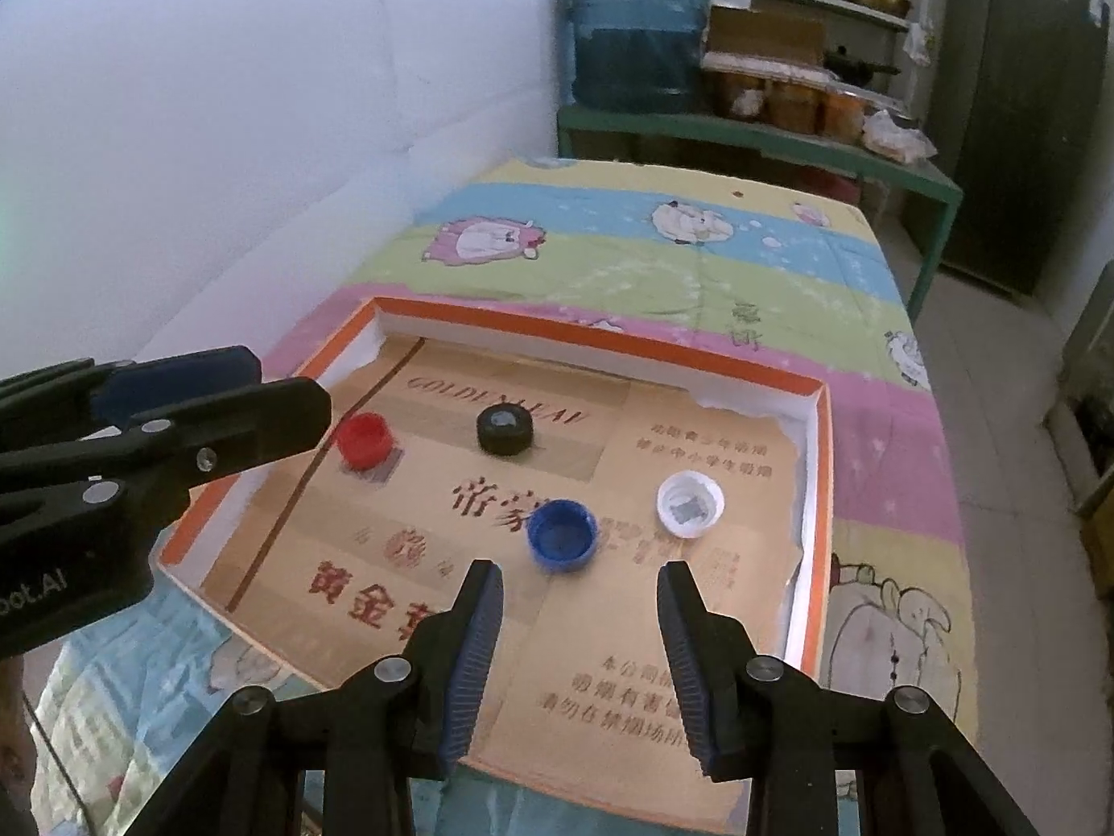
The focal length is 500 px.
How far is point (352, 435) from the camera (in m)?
0.25
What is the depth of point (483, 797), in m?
0.15
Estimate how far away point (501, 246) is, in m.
0.42
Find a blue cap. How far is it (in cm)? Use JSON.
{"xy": [563, 535], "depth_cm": 21.8}
